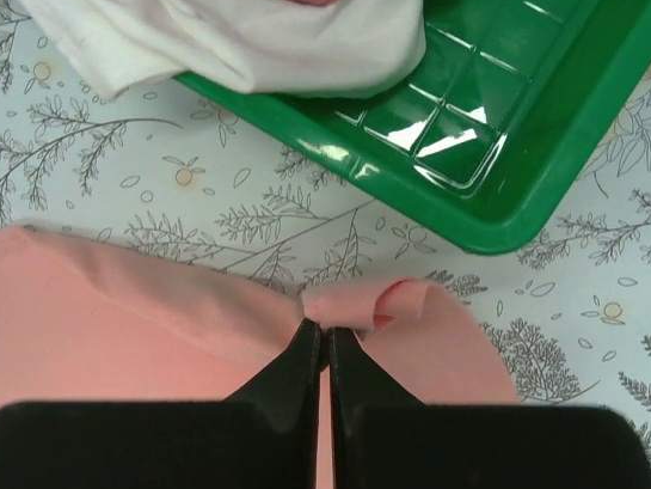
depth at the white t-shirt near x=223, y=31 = 15.6 cm.
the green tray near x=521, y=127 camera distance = 20.1 cm.
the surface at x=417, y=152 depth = 21.1 cm.
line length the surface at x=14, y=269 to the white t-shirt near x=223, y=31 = 18.3 cm.
